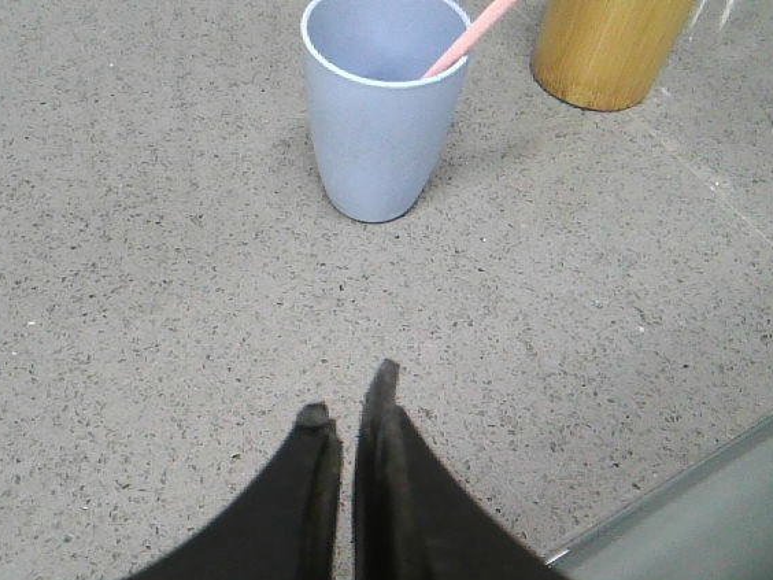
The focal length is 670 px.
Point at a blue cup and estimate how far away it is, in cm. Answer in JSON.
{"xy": [378, 117], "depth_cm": 29.9}
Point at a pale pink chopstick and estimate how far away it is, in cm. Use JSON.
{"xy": [455, 54], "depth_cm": 29.4}
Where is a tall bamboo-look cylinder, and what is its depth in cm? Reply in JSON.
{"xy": [600, 54], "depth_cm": 40.3}
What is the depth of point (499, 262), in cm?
36.8
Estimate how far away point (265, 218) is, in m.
0.38
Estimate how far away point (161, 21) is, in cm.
47.3
